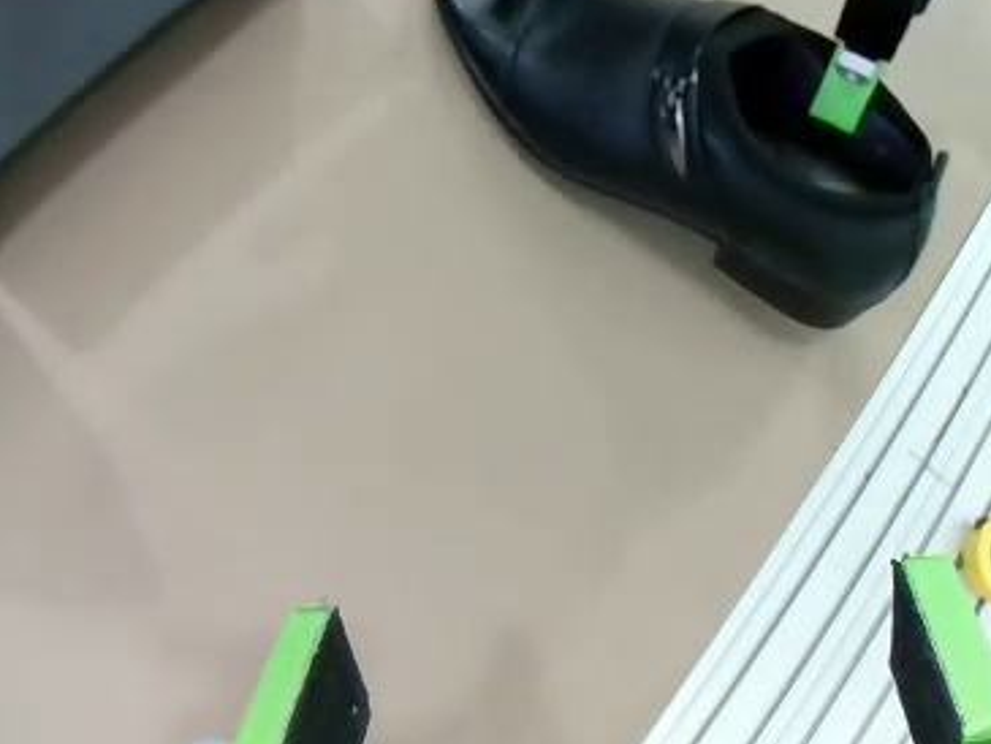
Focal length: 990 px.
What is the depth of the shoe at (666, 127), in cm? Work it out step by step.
True size ≈ 10.2 cm
Edge pixels: (622, 200), (742, 6)
Size in the image = √((742 - 622)² + (200 - 6)²) = 228 px
Depth = focal length · true size / size in the image = 990 · 10.2 / 228 = 44.3 cm
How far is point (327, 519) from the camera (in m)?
0.391
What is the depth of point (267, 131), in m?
0.434
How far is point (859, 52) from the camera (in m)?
0.370
